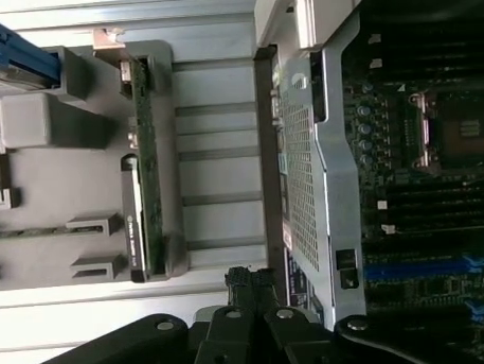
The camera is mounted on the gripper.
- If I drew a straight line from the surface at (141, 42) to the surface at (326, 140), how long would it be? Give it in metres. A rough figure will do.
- ~0.21 m
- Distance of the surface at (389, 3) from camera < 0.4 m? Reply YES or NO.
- YES
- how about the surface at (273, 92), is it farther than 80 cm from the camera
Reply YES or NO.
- NO
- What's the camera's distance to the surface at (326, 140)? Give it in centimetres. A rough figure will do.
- ~22 cm
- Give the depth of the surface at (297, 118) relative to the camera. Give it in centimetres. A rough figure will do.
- ~26 cm
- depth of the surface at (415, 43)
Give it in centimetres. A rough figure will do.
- ~35 cm
